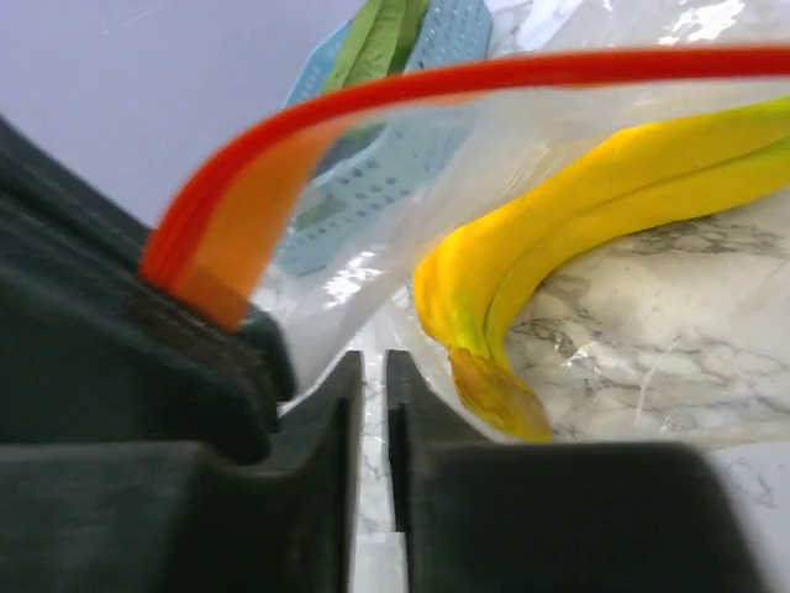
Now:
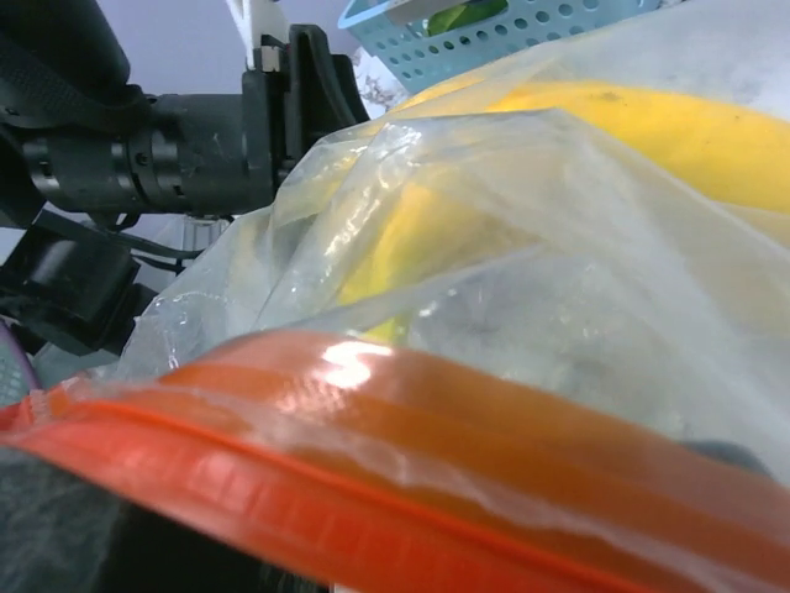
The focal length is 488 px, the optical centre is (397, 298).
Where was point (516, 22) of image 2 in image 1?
[357, 213]
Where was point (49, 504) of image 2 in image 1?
on the gripper
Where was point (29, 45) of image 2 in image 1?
moved
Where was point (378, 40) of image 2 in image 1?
hidden
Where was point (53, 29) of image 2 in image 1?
moved
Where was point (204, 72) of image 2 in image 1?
hidden
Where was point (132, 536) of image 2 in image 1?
on the gripper
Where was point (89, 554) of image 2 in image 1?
on the gripper
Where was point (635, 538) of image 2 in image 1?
on the gripper
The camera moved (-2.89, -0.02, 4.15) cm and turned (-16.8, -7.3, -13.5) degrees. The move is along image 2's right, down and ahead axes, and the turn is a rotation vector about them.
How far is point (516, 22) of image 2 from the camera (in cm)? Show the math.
Match in image 1: (357, 213)
Lens distortion: small
With the camera's turn undone = (357, 213) rotated by (16.8, 7.3, 13.5) degrees = (460, 54)
Shift in x = 460 - 516 = -56 px
Pixels from centre = 460 - 397 = 63 px
Depth = (focal length * move right - pixels from centre * move ahead) / shift = (488 * (-2.89) - 63 * 4.15) / (-56) = (-1410.32 - 261.45) / (-56) = -1671.77 / (-56) = 29.9 cm
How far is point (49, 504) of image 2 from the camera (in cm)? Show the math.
Match in image 1: it moves with the camera, so can't triangulate
Estimated depth: about 3.1 cm
